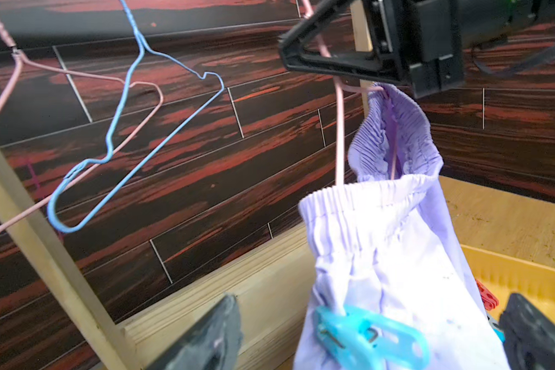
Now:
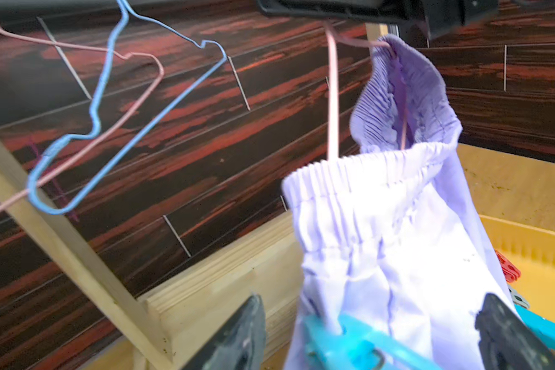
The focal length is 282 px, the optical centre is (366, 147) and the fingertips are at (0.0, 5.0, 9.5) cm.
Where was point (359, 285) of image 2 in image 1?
[358, 284]
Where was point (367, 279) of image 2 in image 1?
[364, 279]
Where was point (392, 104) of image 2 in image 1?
[384, 139]
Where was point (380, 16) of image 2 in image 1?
[379, 76]
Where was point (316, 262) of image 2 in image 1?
[326, 263]
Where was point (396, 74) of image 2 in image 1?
[388, 113]
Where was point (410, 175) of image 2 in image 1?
[399, 200]
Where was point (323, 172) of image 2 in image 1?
[334, 194]
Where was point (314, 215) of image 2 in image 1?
[326, 227]
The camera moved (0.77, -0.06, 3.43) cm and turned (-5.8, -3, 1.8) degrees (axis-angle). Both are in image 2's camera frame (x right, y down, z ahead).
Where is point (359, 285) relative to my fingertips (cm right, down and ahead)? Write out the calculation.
Match in image 1: (358, 284)
Lens distortion: small
Corrected for the turn = (358, 284) rotated by (5.8, 3, -1.8) degrees = (376, 250)
Disparity in y = 250 − 285 = -35 px
Pixels from centre = 250 − 147 = 103 px
Depth = (focal length × move down − pixels from centre × move ahead) / disparity = (282 × (-0.06) − 103 × 3.43) / (-35) = (-16.92 − 353.29) / (-35) = -370.21 / (-35) = 10.6 cm
Right of the camera ≈ -0.2 cm
Down from the camera ≈ 4.9 cm
Offset = (right, down, depth) − fingertips = (-0.2, 4.9, 10.6) − (0.0, 5.0, 9.5) = (-0.2, -0.1, 1.1) cm
Between the fingers? maybe
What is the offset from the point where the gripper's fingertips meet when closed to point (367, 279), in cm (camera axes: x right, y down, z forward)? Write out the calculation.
Match in image 1: (364, 279)
Lens distortion: small
Corrected for the turn = (364, 279) rotated by (5.8, 3, -1.8) degrees = (382, 246)
Disparity in y = 246 − 279 = -33 px
Pixels from centre = 246 − 147 = 99 px
Depth = (focal length × move down − pixels from centre × move ahead) / disparity = (282 × (-0.06) − 99 × 3.43) / (-33) = (-16.92 − 339.57) / (-33) = -356.49 / (-33) = 10.8 cm
Right of the camera ≈ 0.0 cm
Down from the camera ≈ 4.7 cm
Offset = (right, down, depth) − fingertips = (0.0, 4.7, 10.8) − (0.0, 5.0, 9.5) = (0.0, -0.3, 1.3) cm
Between the fingers? maybe
